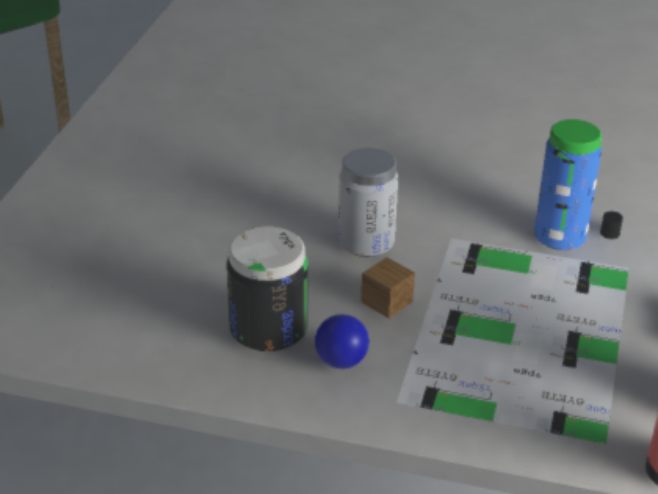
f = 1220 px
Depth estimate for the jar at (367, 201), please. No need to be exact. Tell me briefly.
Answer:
Maybe 1.4 metres.
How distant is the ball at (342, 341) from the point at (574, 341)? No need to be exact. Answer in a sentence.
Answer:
It comes to 0.3 metres.
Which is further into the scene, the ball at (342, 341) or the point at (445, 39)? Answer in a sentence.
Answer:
It's the point at (445, 39).
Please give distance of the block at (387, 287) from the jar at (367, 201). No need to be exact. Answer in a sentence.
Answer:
That's roughly 0.1 metres.
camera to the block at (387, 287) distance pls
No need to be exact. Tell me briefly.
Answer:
Approximately 1.3 metres.
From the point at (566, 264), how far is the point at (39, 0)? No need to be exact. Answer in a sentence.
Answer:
I'd say 1.4 metres.
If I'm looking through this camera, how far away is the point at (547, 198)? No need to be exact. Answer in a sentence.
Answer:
The depth is 1.4 metres.
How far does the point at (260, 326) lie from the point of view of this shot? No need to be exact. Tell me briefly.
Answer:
About 1.3 metres.
